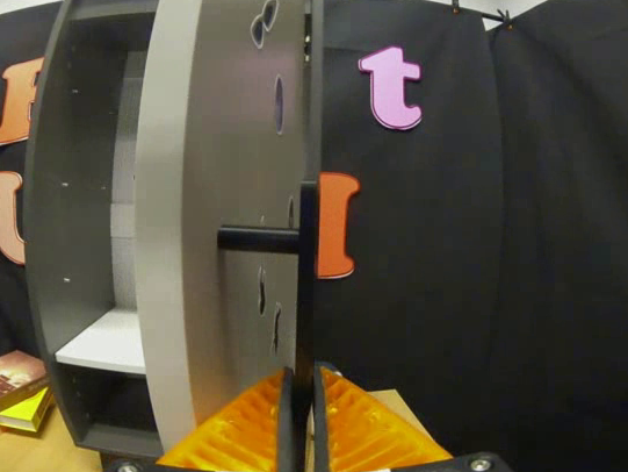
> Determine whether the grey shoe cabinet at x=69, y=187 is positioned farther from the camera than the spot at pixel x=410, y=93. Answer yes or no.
No
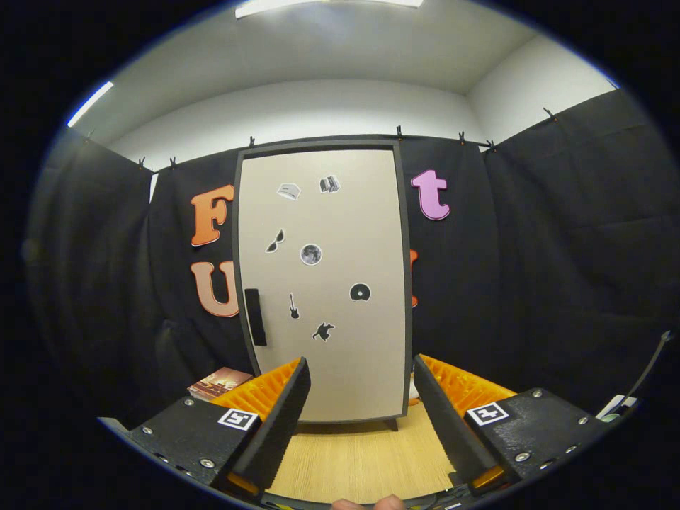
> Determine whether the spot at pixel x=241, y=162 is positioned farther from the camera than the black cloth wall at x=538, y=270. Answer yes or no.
No
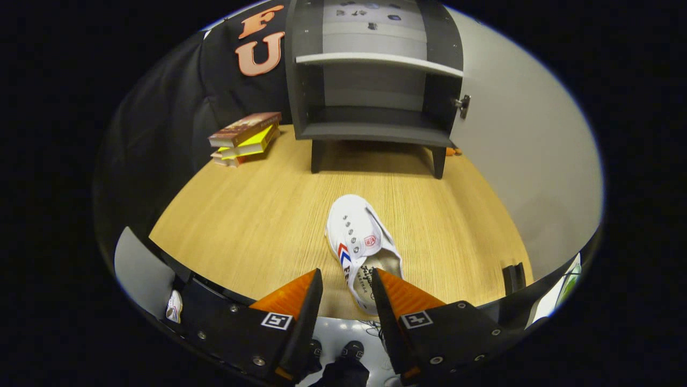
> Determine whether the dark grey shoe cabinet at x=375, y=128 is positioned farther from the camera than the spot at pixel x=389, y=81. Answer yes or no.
No
